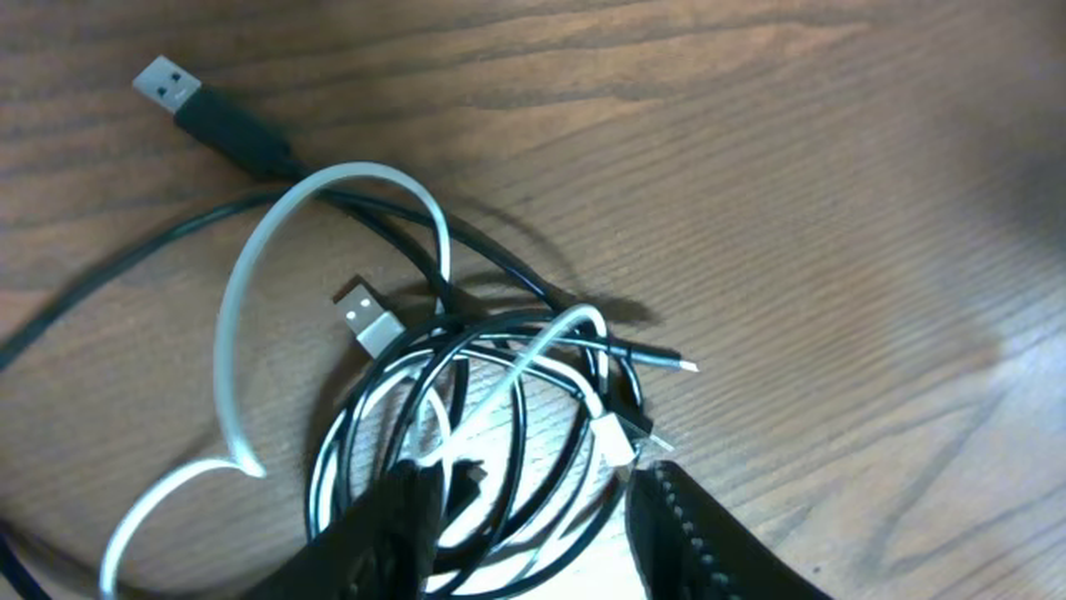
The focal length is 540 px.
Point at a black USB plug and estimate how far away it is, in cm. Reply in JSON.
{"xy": [212, 119], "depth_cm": 15.4}
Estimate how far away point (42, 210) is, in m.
0.154
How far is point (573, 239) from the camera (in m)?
0.196
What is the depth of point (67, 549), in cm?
16.3
